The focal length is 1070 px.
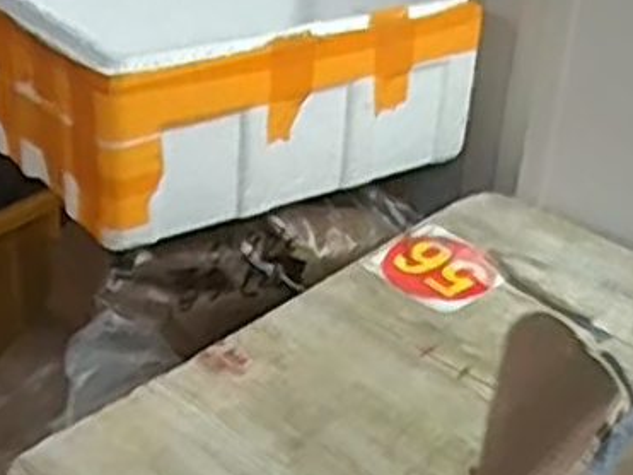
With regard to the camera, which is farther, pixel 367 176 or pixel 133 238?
pixel 367 176

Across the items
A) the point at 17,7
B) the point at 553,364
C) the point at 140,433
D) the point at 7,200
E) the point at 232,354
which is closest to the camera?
the point at 553,364

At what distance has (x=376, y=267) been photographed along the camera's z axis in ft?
3.160

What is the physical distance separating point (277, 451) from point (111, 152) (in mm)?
267

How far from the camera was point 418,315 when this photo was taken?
911 mm

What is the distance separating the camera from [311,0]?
121.3 centimetres

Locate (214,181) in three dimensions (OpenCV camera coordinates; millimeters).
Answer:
(-89, -48, 922)

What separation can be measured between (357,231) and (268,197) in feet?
0.399

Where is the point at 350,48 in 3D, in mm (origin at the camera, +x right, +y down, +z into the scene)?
(30, -169, 957)

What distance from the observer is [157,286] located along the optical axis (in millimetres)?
1002

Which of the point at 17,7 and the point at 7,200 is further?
the point at 7,200

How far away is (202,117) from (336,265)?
21.5cm

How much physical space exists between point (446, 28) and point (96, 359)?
0.451m

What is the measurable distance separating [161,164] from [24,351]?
1.140ft

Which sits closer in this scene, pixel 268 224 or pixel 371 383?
pixel 371 383

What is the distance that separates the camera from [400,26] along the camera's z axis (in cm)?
98.5

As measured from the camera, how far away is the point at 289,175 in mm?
977

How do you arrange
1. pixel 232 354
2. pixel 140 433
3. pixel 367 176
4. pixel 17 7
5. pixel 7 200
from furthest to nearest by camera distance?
pixel 7 200
pixel 367 176
pixel 17 7
pixel 232 354
pixel 140 433

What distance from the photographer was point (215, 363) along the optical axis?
83.5 cm

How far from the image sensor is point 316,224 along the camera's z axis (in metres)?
1.029

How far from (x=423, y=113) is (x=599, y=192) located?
0.600ft

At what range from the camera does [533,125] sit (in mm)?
1071

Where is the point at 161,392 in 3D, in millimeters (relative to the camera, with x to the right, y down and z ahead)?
(-116, 116, 797)
